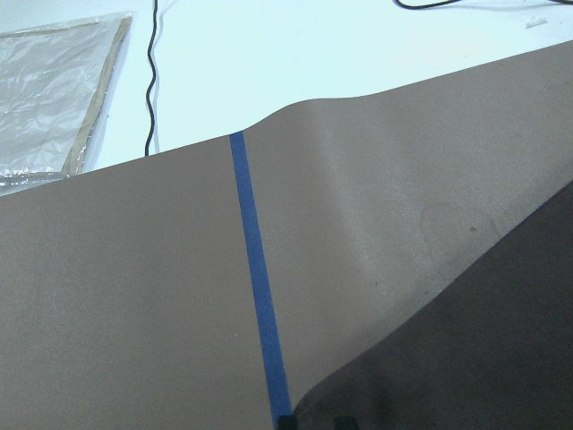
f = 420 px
- how far away is the point at <175, 52> from the point at <424, 196>
In m, please. Leave out the unit.
= 0.407
- The point at <424, 196> — depth? In m, please. Leave out the unit.
= 0.244
- So how far away from us is the point at <42, 383> in this picture? In m, please. Leave out the unit.
= 0.231
- The point at <497, 36> and the point at <552, 224>: which one is nearer to the camera?
= point at <552, 224>
- Checking: how far is the point at <103, 131> from my camera right now? In m, please. Leave out the unit.
= 0.477
- is the point at <543, 278> nearer to camera compared to the point at <175, 52>
= Yes.
